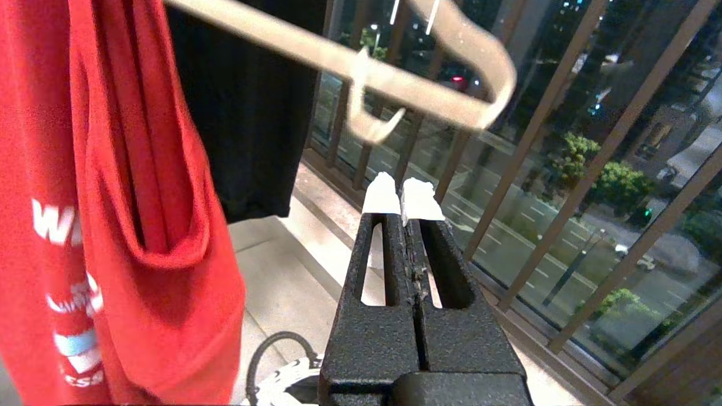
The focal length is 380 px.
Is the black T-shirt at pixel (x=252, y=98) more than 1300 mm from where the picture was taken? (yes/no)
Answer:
no
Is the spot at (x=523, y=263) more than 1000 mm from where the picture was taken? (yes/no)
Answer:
no
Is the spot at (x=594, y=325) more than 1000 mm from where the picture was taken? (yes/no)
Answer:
no
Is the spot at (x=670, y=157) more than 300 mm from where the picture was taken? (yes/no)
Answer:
yes
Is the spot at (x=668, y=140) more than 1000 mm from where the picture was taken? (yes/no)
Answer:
no
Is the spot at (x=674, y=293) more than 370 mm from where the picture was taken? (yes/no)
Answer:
yes
